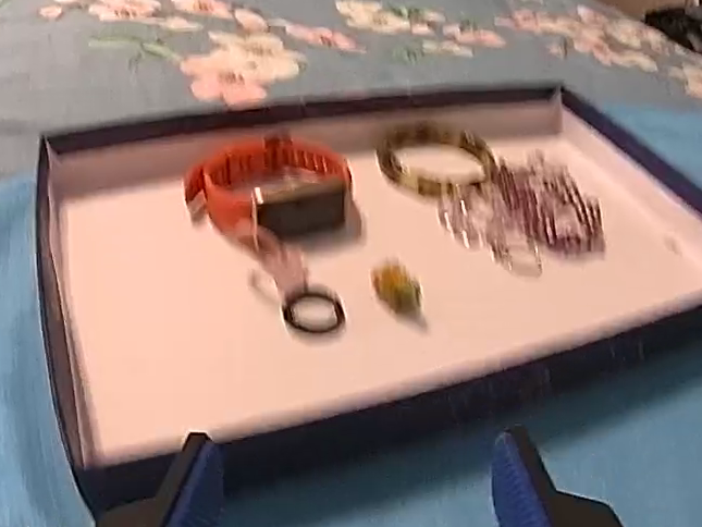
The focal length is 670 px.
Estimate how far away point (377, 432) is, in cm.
19.4
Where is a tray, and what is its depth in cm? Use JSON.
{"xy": [169, 342], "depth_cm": 23.2}
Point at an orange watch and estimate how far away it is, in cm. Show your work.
Position in the image: (320, 195)
Opposite edges: (186, 178), (350, 194)
Size in pixels = sqrt((350 - 186)**2 + (194 - 178)**2) = 165 px
Actual size ~ 7.3 cm
Depth = focal length * actual size / size in pixels = 670 * 7.3 / 165 = 29.6 cm
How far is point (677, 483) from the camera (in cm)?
20.2
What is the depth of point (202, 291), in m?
0.255
